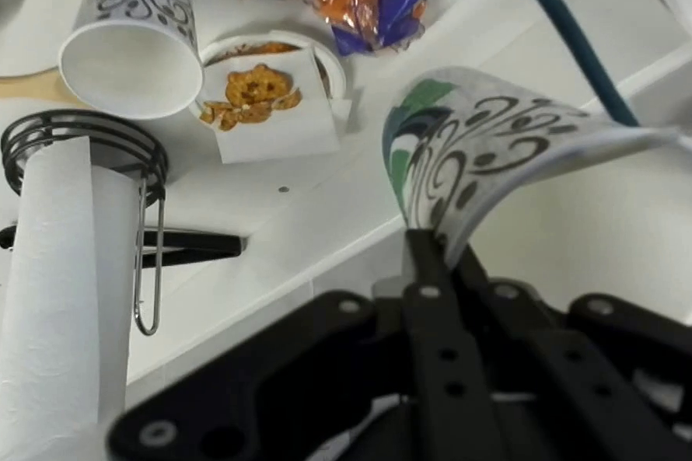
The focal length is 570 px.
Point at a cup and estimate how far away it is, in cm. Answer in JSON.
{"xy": [130, 64], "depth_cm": 38.6}
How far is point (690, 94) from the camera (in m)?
0.605
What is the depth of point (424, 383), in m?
0.089
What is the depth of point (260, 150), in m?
0.606
